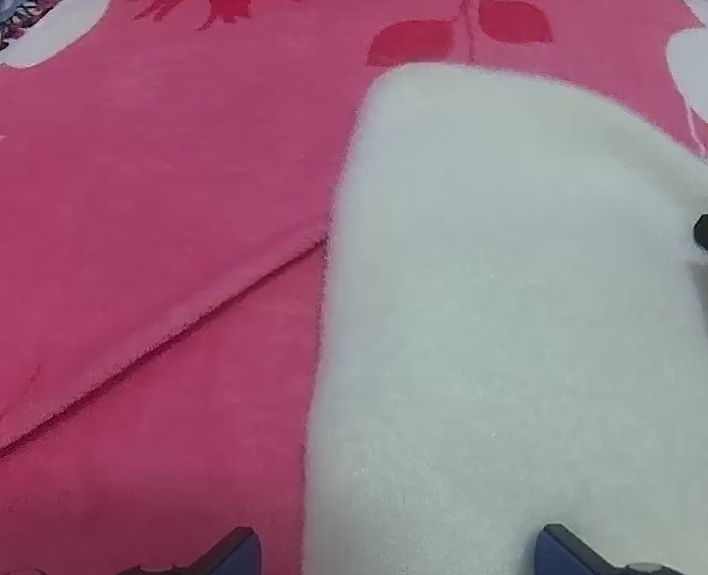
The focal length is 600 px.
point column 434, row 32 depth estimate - 0.34 m
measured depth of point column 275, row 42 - 0.34 m
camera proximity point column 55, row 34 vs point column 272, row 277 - point column 272, row 277
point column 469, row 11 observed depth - 0.35 m
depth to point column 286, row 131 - 0.30 m
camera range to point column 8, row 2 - 0.39 m
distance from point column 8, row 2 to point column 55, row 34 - 0.09 m
